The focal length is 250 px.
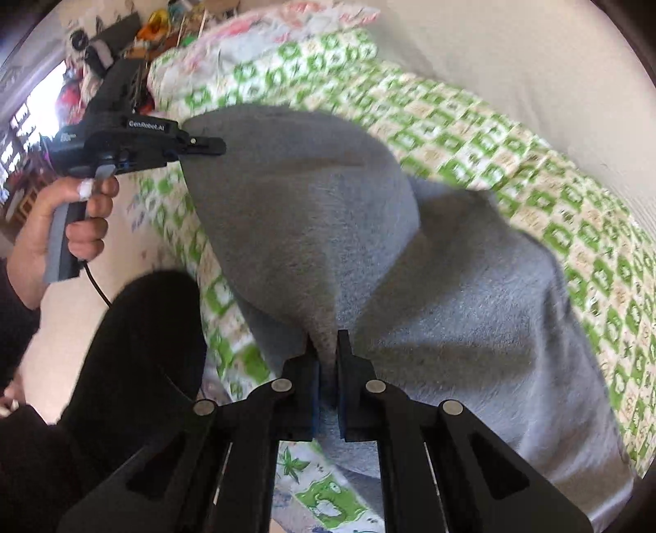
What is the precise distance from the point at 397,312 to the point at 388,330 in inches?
0.45

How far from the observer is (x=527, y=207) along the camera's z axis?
0.710ft

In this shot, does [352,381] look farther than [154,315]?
No

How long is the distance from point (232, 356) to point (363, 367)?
14.2 centimetres

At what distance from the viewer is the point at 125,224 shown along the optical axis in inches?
13.97

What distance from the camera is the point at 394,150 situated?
0.903 feet

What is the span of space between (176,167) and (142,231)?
0.398ft

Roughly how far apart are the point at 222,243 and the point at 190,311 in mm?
123

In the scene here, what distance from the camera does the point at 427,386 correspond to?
10.9 centimetres

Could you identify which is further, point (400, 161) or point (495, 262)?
point (400, 161)

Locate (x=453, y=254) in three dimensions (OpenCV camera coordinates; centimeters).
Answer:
(8.3, -1.0, 14.9)

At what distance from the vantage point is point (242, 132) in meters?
0.20

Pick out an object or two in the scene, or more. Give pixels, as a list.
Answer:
- floral pillow (267, 29)
- pants (311, 229)

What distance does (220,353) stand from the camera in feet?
0.65

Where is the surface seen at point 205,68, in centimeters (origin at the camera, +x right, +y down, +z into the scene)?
(-19.5, -33.0, 27.7)

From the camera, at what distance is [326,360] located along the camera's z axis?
0.10 m

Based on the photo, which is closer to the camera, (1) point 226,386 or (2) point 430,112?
(1) point 226,386

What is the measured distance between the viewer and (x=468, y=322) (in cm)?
12.6
